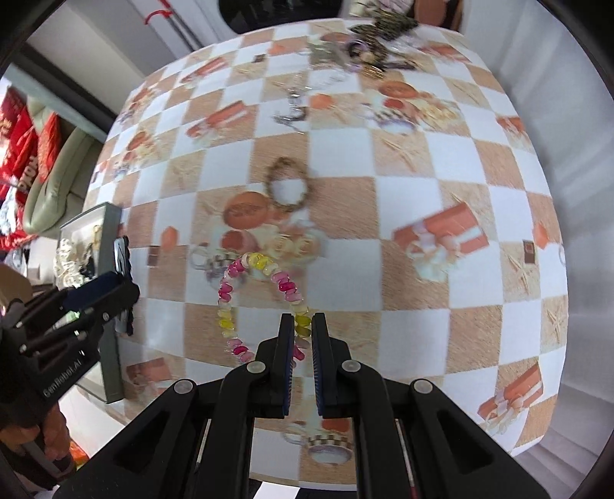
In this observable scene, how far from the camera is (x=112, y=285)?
0.500ft

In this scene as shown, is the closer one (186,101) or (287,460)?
(287,460)

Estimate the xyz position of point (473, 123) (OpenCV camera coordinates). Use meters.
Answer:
(0.218, -0.175, 0.199)

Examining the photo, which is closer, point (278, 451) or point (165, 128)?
point (278, 451)

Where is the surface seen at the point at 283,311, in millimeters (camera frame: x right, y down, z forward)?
(-16, 45, 211)

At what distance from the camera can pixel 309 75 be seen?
0.254 metres

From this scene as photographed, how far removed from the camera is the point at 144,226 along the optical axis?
0.865ft

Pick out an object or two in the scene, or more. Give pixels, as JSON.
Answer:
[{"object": "bead bracelet", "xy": [261, 299]}]

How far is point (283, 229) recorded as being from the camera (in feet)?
0.733

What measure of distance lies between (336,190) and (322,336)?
6.36 inches

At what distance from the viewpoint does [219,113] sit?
0.271 metres

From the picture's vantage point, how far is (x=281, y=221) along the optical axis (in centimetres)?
22.5

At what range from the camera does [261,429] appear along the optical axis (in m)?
0.194

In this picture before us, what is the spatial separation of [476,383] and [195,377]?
0.955ft

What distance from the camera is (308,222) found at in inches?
8.66

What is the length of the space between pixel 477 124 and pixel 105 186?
595 millimetres

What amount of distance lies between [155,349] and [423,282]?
0.301 meters
